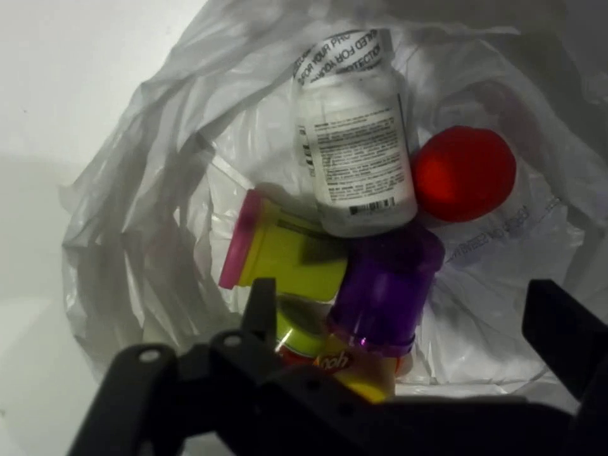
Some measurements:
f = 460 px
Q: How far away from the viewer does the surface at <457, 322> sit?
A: 25.5 centimeters
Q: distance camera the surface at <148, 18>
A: 22.5 centimeters
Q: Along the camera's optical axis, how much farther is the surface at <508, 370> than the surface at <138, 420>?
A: 16.8 centimeters
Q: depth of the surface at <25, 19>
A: 23.1 centimeters
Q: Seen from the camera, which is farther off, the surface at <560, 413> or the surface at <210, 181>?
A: The surface at <210, 181>
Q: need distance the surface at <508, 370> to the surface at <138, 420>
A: 22.6 centimeters
